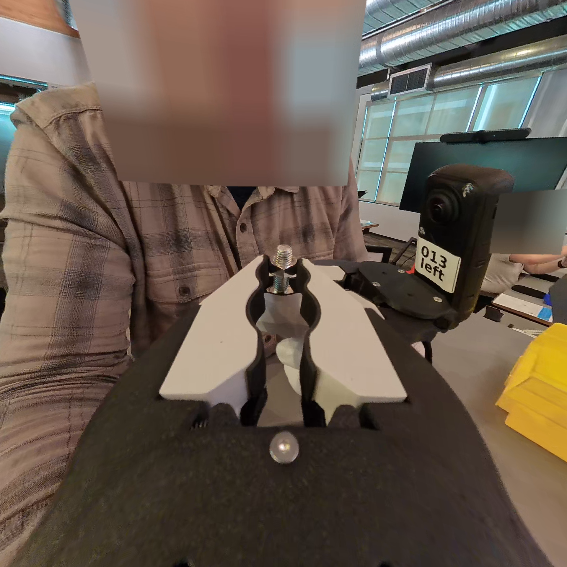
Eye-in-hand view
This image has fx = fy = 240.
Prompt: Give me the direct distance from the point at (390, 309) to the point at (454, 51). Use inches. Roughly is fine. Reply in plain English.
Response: 216 inches or so.

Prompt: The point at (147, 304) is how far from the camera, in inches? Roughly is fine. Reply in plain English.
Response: Its depth is about 13 inches.

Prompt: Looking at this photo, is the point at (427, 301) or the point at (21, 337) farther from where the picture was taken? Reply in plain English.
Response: It's the point at (21, 337).

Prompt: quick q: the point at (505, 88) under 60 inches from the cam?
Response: No

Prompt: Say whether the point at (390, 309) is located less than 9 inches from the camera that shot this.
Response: Yes

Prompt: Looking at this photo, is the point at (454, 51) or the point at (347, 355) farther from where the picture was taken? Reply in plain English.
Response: The point at (454, 51) lies farther out.

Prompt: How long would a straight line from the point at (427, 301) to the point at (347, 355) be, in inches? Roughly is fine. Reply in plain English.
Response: Around 5 inches.

